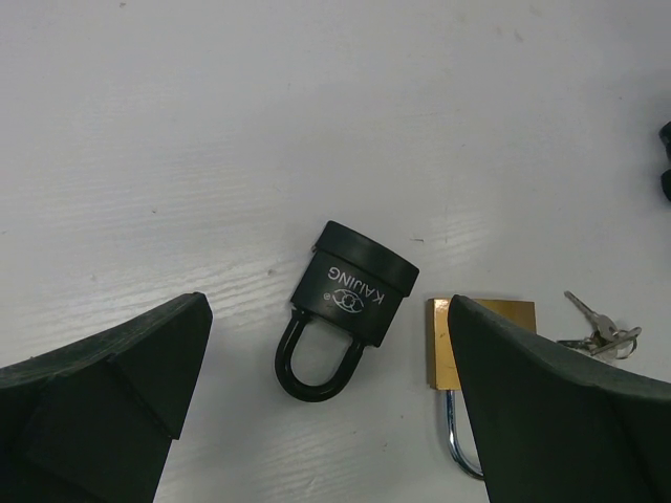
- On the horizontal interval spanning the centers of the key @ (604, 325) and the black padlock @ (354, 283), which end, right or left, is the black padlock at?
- Left
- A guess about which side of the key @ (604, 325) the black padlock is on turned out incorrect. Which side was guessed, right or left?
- Right
